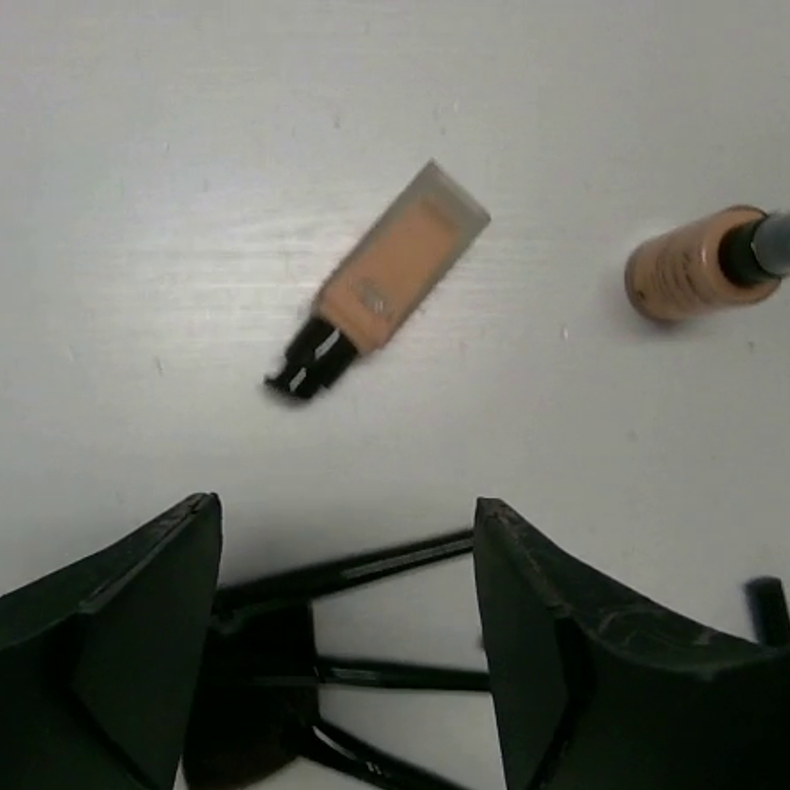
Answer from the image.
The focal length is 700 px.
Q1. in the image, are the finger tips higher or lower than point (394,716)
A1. The finger tips are higher in the image.

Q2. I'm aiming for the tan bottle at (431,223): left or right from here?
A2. Should be right.

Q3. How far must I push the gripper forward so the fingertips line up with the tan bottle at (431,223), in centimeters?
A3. Approximately 13.6 cm.

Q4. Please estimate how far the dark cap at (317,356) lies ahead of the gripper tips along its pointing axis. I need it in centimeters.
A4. Estimated 10.1 cm.

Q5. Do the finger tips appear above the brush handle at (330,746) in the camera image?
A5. Yes.

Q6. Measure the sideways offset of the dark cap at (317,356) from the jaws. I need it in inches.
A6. 0.6 in left to line up with the dark cap at (317,356).

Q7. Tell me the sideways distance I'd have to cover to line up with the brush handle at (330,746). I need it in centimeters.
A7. Just about 1.0 cm left.

